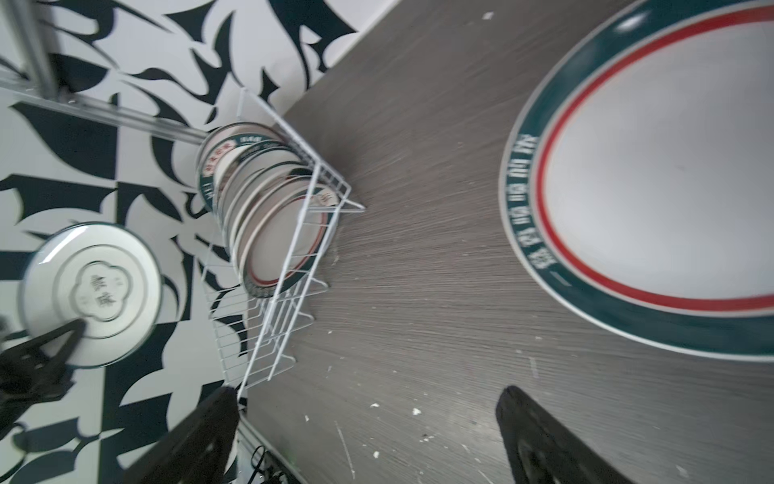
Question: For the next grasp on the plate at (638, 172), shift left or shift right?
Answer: Hmm, right.

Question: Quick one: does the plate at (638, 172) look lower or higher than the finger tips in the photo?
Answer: In the photo, the plate at (638, 172) appears higher than the finger tips.

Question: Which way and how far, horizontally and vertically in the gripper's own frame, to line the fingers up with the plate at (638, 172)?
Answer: Go 0.175 m to the right and 0.047 m up.

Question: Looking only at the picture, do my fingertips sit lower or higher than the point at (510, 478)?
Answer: In the picture, the fingertips appear higher than the point at (510, 478).

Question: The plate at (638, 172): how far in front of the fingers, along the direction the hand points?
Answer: Close to 0.120 m.

